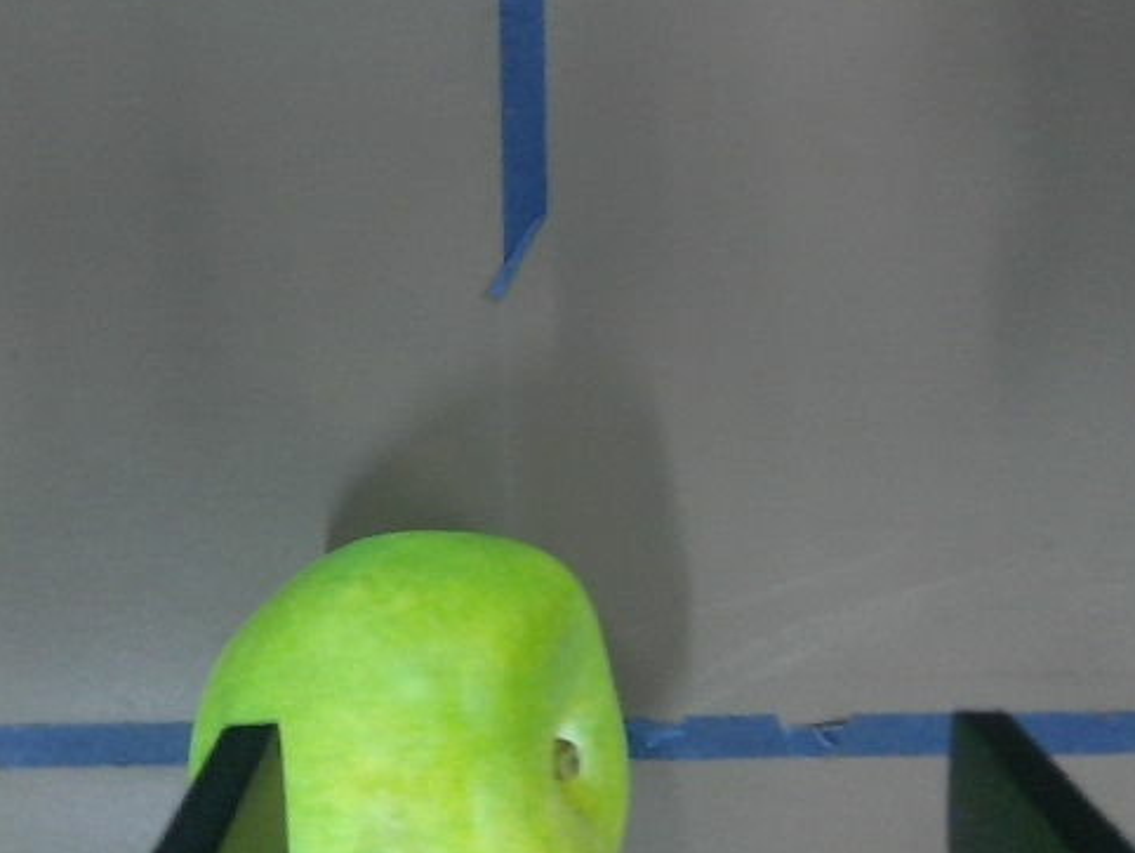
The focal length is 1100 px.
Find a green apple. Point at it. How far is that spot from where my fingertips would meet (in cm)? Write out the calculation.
Where the fingertips would meet: pixel (608, 741), depth ≈ 16.0 cm
Green apple: pixel (432, 675), depth ≈ 18.4 cm
Ahead = object depth - fingertip depth = 18.4 - 16.0 = 2.4 cm
Right of the fingertips ≈ -2.8 cm
Down from the fingertips ≈ -0.3 cm
Total distance = √(ahead² + right² + down²) = √(2.4² + (-2.8)² + (-0.3)²) = 3.7 cm
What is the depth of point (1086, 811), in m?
0.117
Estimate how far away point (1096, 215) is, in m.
0.236
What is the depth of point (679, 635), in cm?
24.3
